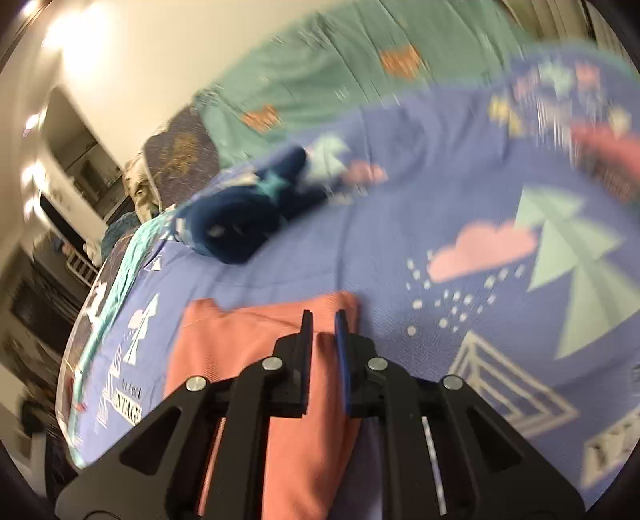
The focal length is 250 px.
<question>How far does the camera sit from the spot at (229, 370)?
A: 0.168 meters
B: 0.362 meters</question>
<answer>A: 0.168 meters</answer>
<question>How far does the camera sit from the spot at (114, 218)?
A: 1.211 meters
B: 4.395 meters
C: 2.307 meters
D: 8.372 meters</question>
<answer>C: 2.307 meters</answer>
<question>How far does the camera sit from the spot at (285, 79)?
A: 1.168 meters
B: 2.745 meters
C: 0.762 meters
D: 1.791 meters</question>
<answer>C: 0.762 meters</answer>
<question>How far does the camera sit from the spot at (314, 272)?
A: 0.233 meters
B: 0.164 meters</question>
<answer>A: 0.233 meters</answer>
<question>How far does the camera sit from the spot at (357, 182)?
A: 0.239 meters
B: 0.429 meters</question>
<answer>B: 0.429 meters</answer>
